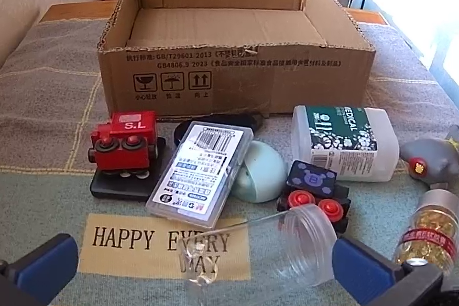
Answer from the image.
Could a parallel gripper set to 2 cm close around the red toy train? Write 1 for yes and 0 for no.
0
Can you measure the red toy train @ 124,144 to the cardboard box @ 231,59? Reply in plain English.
About 11.7 cm.
